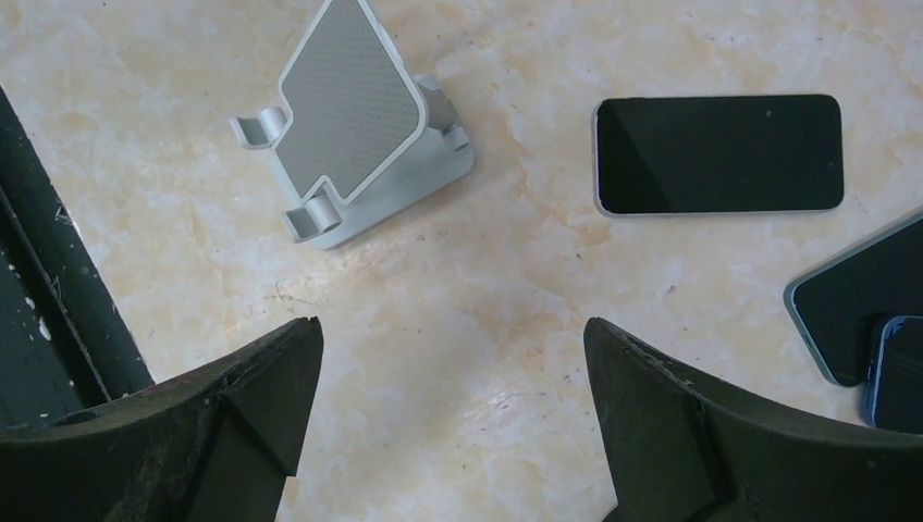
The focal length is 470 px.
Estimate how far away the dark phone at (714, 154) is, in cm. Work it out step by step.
Real size ≈ 14.7 cm
Opposite edges: (597, 156), (841, 152)
Apparent size = sqrt((841 - 597)^2 + (156 - 152)^2) = 244 px
Distance from the camera = focal length * real size / apparent size = 470 * 14.7 / 244 = 28.3 cm
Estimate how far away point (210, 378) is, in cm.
9.2
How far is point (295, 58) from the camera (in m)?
0.200
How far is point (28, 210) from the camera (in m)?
0.288
